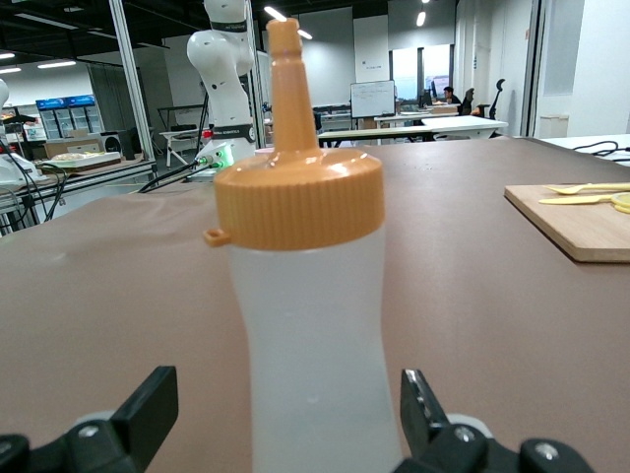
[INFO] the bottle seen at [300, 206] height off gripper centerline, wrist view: Up: 3.0 inches
